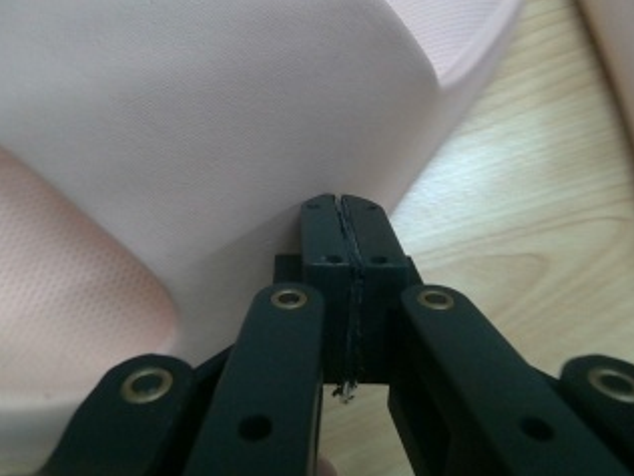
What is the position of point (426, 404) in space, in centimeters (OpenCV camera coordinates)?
(1.8, 2.7, 7.1)

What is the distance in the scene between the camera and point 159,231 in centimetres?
11.1

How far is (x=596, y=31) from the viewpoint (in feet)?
0.62

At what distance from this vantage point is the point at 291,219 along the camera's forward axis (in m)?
0.13

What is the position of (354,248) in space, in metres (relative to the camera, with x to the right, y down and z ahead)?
(0.008, 0.002, 0.091)

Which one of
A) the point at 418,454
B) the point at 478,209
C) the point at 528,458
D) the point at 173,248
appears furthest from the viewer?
the point at 478,209

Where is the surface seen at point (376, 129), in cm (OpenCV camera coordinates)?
(1.8, -3.3, 13.3)

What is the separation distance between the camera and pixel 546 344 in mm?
146

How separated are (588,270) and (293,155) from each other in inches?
4.52

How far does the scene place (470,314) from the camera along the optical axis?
0.07 m

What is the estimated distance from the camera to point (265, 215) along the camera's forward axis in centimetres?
12.3

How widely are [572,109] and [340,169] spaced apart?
119 millimetres

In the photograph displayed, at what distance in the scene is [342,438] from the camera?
5.02 inches

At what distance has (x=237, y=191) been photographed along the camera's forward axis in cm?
12.8

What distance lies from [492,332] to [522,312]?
9.1cm

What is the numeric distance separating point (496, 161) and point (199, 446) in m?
0.16

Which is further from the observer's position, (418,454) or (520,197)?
(520,197)

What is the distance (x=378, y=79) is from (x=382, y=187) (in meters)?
0.04

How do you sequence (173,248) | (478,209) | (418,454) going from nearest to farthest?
(418,454) < (173,248) < (478,209)

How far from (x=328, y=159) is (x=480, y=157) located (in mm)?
74

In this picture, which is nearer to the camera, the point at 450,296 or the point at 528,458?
the point at 528,458

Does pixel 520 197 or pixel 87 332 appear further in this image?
pixel 520 197

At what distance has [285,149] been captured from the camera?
12.9cm
